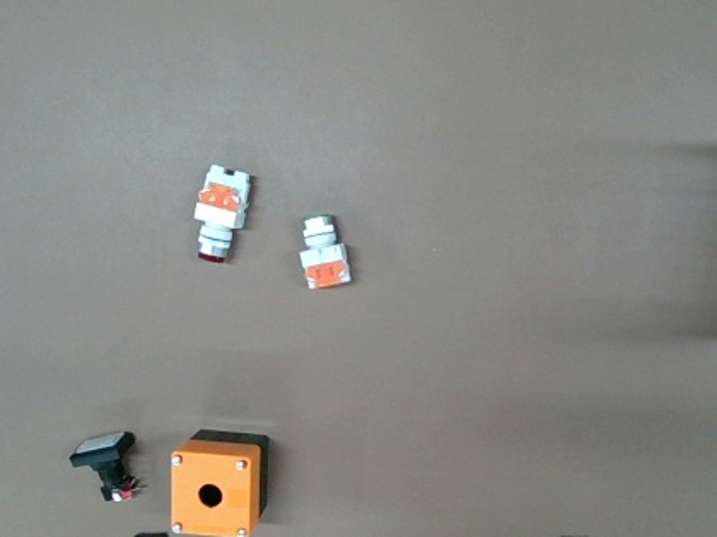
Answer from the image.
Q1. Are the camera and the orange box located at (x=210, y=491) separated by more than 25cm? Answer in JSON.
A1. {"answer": true}

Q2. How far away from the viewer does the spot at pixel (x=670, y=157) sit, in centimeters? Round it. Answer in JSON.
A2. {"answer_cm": 57}

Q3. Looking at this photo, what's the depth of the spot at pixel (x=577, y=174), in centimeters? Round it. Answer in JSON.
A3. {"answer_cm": 58}

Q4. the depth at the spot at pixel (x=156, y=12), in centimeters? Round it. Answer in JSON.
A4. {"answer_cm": 62}

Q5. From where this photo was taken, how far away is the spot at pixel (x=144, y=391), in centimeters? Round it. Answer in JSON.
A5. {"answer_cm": 64}

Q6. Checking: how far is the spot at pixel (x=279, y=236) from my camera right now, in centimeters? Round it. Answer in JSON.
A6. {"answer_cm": 62}

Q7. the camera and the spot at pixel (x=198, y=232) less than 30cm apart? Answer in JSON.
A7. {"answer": false}

